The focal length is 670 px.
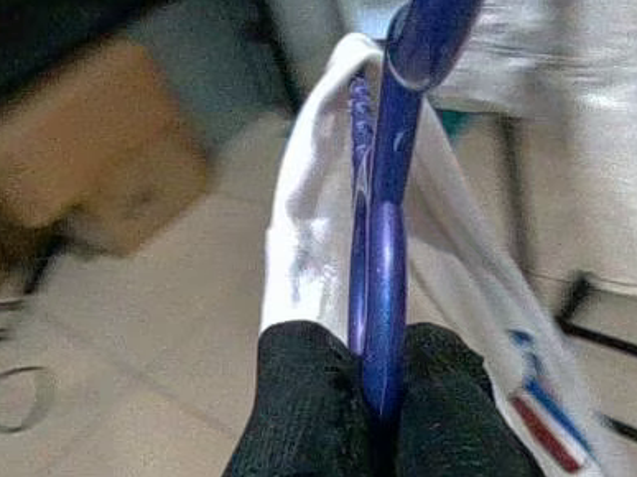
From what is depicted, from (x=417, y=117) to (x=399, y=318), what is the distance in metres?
0.02

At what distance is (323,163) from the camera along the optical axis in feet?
0.51

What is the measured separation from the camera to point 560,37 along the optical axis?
53.7 cm

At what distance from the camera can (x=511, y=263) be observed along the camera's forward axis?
0.18 meters

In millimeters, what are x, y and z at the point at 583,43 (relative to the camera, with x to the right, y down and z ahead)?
(193, -141, 495)

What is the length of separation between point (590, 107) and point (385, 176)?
481 mm

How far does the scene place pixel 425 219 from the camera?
6.21 inches

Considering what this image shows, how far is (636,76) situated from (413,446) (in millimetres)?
509

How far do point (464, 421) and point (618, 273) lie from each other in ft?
1.83

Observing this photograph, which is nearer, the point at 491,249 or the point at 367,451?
the point at 367,451

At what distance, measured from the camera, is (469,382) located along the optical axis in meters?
0.08

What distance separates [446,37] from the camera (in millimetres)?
72

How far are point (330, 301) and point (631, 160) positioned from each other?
45.6 cm

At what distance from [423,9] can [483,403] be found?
4.3 cm

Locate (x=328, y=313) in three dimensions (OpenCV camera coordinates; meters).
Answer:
(0.002, 0.016, 0.141)

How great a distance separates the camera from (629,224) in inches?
21.45

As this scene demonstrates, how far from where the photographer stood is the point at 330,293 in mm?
144

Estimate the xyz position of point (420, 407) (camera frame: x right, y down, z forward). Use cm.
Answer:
(1.2, 1.9, 7.3)

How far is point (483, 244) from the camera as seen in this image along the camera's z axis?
0.17 m
